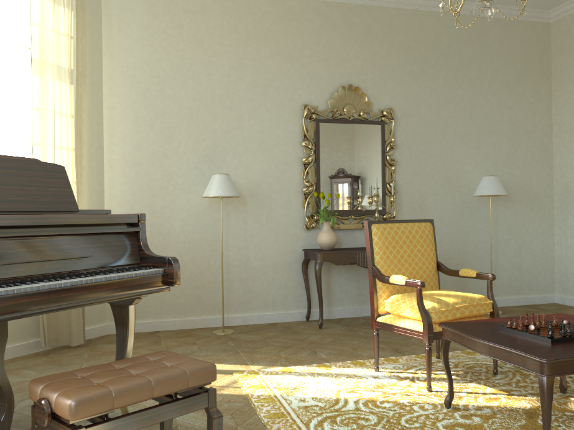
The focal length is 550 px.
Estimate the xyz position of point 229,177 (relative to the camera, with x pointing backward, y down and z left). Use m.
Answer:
(-5.38, -0.37, 0.56)

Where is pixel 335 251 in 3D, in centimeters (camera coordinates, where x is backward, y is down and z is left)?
(-549, 36, -48)

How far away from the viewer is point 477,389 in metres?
3.47

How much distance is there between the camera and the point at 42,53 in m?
4.68

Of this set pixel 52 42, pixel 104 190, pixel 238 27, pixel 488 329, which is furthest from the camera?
pixel 238 27

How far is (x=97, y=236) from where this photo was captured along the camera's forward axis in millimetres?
2905

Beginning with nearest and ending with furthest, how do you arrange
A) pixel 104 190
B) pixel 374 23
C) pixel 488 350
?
pixel 488 350 → pixel 104 190 → pixel 374 23

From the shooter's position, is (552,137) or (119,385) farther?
(552,137)

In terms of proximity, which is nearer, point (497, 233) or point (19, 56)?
point (19, 56)

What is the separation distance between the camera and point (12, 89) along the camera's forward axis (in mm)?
4951

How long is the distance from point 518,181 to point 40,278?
5.77 metres

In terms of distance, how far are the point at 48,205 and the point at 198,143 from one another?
3.04m

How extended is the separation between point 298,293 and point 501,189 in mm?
2529

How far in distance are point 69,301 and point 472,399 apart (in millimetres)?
2353

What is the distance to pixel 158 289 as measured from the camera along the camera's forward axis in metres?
2.98

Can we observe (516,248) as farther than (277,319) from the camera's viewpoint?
Yes

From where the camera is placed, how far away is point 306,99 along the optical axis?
19.6ft

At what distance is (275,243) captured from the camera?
5882 millimetres

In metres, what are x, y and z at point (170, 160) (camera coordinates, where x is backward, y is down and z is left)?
(-5.60, -0.55, 1.18)

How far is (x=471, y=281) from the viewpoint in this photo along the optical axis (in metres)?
6.50

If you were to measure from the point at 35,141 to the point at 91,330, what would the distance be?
1.84m

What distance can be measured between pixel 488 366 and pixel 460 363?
0.66 feet

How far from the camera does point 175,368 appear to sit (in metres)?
2.08
